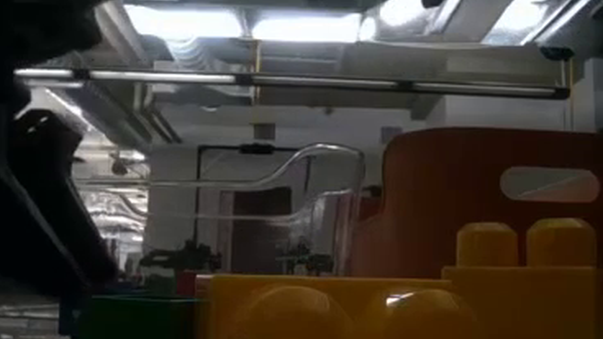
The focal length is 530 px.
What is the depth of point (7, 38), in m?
0.218
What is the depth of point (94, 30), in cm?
23.8
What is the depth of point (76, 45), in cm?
24.9
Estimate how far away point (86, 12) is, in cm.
23.0
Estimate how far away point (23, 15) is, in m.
0.205
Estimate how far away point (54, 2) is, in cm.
20.7
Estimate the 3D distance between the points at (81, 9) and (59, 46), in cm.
3.1
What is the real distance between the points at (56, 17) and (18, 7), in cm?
1.5
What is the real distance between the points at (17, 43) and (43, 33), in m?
0.012
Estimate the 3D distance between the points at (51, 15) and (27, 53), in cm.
3.3
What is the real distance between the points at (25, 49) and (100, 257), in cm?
9.8
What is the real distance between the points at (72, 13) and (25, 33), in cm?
2.4
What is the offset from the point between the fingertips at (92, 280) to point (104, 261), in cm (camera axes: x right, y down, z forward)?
-0.3, -0.7, 2.1
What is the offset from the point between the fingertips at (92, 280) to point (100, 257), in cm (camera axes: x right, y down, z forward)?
-0.4, -0.9, 2.1
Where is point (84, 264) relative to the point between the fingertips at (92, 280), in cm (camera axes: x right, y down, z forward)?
-1.2, -0.6, 2.0
